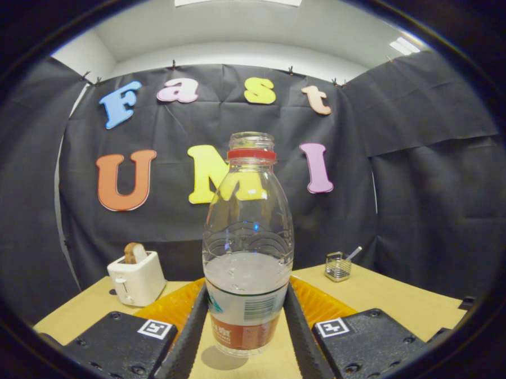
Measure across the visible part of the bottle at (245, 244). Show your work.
Real span: about 5.6 cm
Edge pixels: (202, 244), (293, 244)
Span in the image = 293 - 202 = 91 px
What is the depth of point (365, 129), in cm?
88.4
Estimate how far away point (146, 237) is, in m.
0.694
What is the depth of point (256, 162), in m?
0.106
